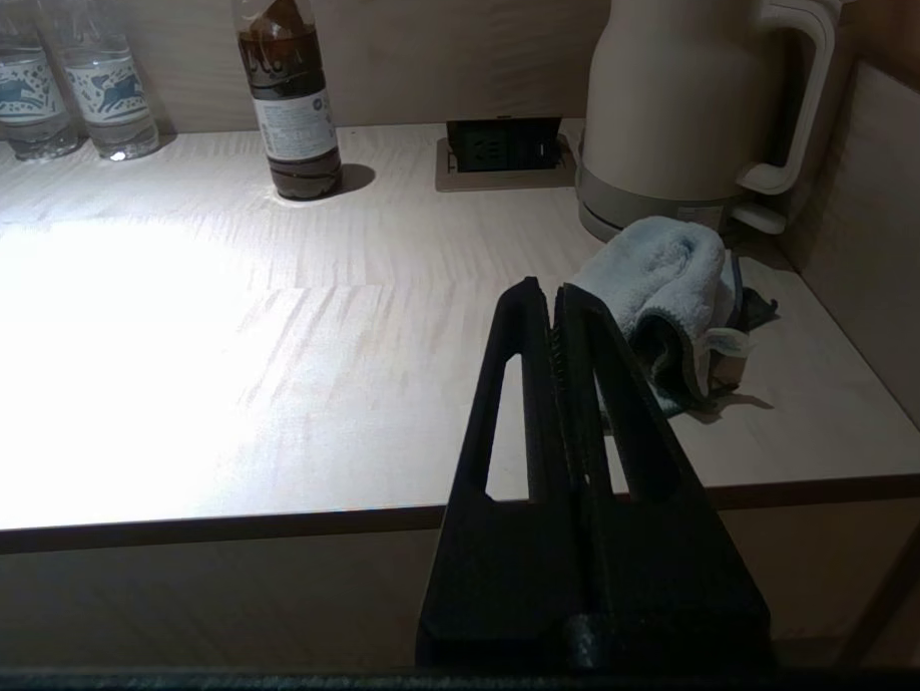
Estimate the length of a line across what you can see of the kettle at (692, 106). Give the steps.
Real span ≈ 16.4 cm
Endpoints: (588, 86), (812, 129)
Apparent span = √((812 − 588)² + (129 − 86)²) = 228 px
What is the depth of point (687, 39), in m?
0.410
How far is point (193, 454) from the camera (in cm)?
34.7
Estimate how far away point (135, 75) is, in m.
0.643
